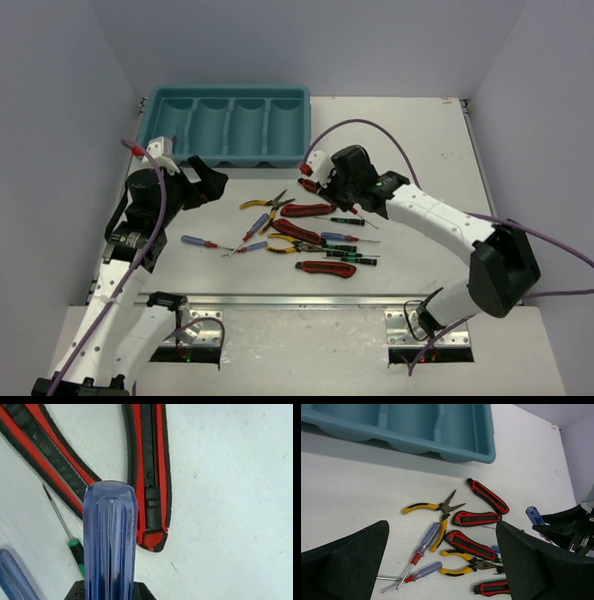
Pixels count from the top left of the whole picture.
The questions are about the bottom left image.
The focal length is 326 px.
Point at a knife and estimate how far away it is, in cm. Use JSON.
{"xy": [145, 445], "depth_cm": 24.8}
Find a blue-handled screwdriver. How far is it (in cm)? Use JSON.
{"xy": [108, 553], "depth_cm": 12.1}
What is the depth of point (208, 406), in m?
0.272
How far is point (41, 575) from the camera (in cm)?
26.3
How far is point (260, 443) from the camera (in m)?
0.291
